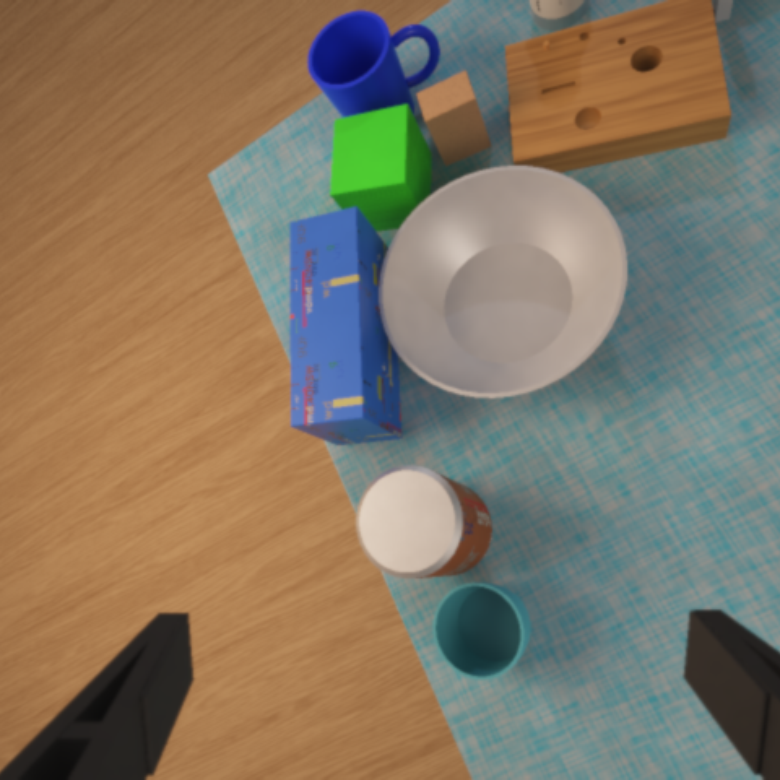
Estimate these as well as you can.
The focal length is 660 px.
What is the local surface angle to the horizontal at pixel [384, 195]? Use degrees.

about 90 deg

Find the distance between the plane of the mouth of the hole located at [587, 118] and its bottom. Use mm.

about 7 millimetres

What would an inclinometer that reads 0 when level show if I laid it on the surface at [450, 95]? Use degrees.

about 0 deg

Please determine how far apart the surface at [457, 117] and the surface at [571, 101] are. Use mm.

about 94 millimetres

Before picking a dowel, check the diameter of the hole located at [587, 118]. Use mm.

about 21 millimetres

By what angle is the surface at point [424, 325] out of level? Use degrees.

about 47 deg

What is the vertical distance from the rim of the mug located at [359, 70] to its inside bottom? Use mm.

about 90 millimetres

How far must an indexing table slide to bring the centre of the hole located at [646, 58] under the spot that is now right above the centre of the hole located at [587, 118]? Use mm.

about 64 millimetres

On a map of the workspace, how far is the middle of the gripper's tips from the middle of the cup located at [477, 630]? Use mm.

about 77 millimetres

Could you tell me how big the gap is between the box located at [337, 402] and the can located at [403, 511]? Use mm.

about 47 millimetres

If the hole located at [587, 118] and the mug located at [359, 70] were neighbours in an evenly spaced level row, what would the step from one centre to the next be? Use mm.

about 202 millimetres

